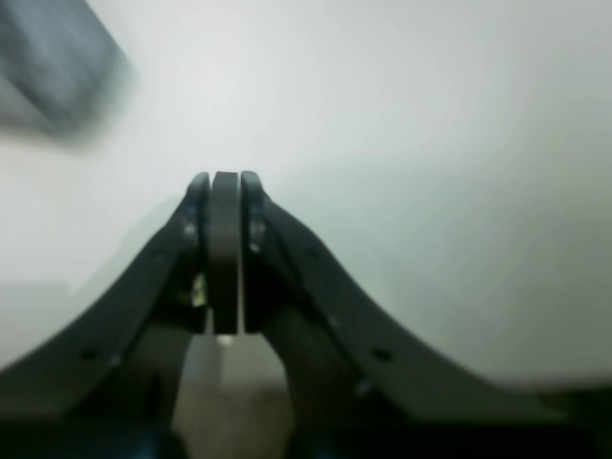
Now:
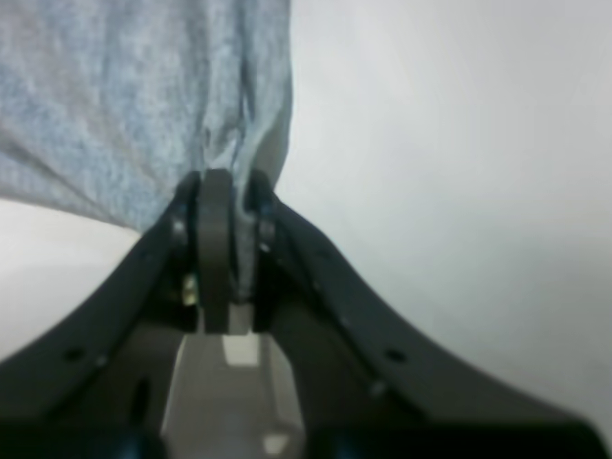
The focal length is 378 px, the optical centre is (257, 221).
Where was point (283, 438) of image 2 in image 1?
hidden
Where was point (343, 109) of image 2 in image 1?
[145, 50]
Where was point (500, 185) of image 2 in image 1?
[277, 102]
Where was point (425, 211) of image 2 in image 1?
[223, 129]
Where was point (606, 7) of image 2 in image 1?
out of view
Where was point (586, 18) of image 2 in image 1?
out of view
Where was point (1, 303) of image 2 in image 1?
out of view
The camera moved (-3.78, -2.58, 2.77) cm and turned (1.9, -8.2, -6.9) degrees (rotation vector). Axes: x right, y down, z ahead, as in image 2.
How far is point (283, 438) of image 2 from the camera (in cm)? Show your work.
Same point in image 1: hidden, so can't triangulate
Estimated depth ~ 12.2 cm
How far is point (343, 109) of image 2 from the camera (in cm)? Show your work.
Same point in image 1: (145, 50)
Lens distortion: small
Without the rotation = (145, 50) rotated by (-1.9, 8.2, 6.9) degrees = (222, 61)
Disparity in x = 222 - 343 = -121 px
Pixels from centre = 222 - 257 = -35 px
Depth = (focal length * move right - pixels from centre * move ahead) / disparity = (378 * (-3.78) - (-35) * 2.77) / (-121) = (-1428.84 - (-96.95)) / (-121) = -1331.89 / (-121) = 11.0 cm
